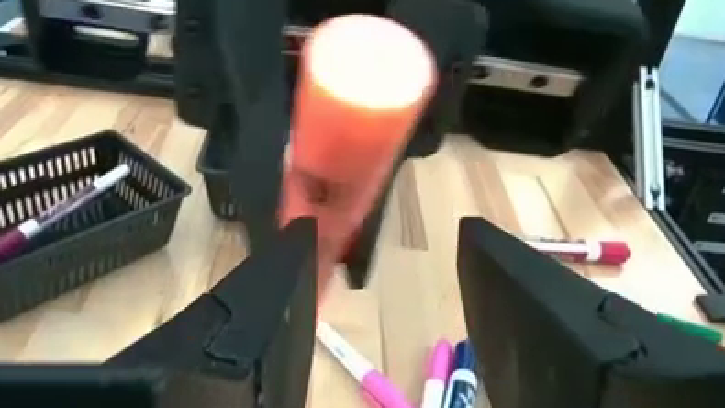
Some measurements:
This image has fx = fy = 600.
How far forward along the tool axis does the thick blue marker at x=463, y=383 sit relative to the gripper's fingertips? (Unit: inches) About 7.4 in.
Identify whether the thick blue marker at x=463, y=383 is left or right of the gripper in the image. Right.
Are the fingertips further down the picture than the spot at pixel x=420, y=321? No.
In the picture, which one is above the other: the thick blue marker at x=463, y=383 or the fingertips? The fingertips.
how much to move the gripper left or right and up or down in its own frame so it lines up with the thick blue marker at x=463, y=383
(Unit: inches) Right: 2.5 in / down: 7.9 in.
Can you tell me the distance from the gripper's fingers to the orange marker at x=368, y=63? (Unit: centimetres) About 3.7 cm.
